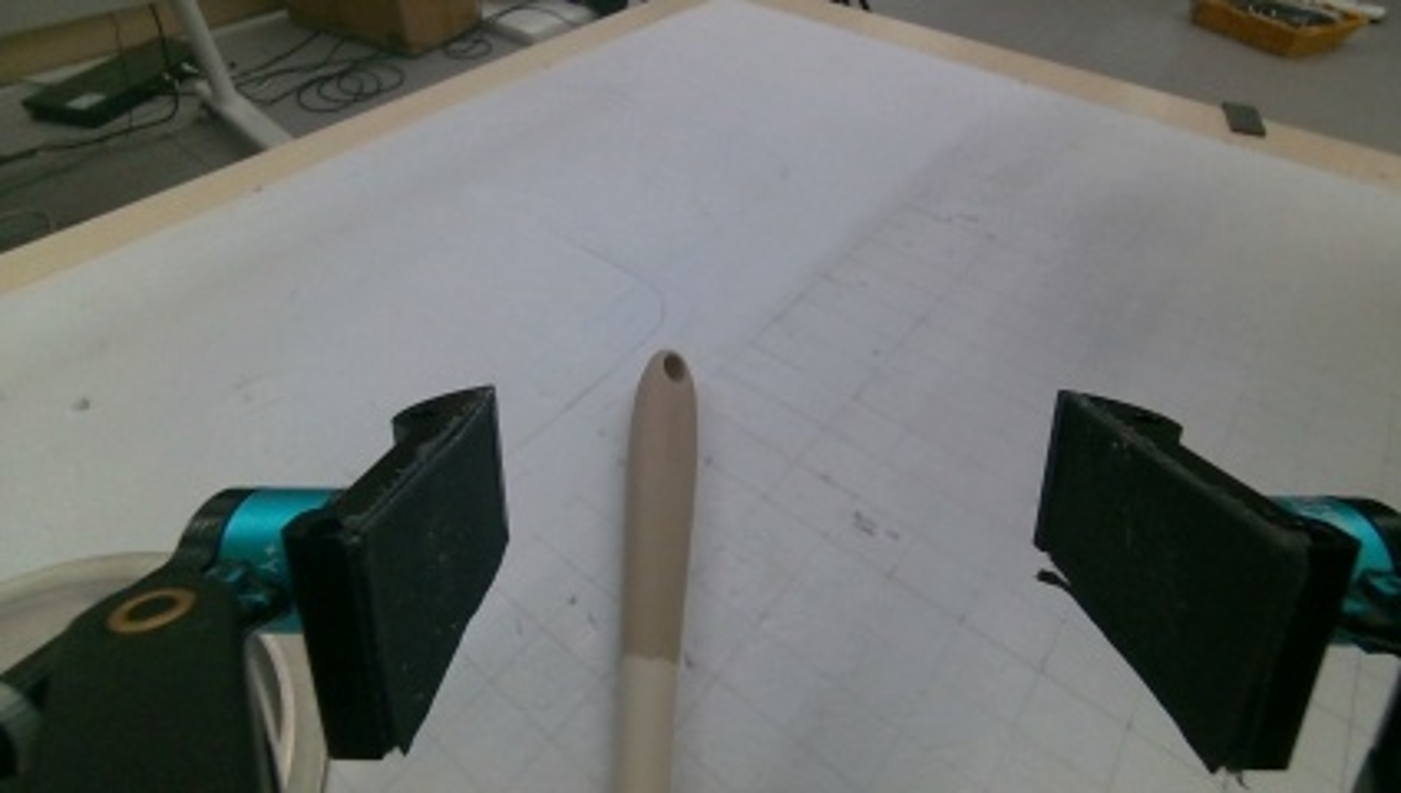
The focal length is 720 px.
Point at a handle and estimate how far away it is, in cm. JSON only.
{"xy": [659, 530], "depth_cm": 21.7}
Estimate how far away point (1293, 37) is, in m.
2.206
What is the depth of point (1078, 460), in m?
0.090
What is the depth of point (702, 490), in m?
0.241
